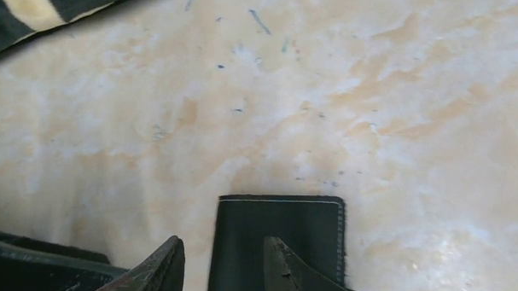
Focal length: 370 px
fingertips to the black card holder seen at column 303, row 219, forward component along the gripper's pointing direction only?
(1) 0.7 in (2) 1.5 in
2
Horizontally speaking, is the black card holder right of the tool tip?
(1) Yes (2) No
1
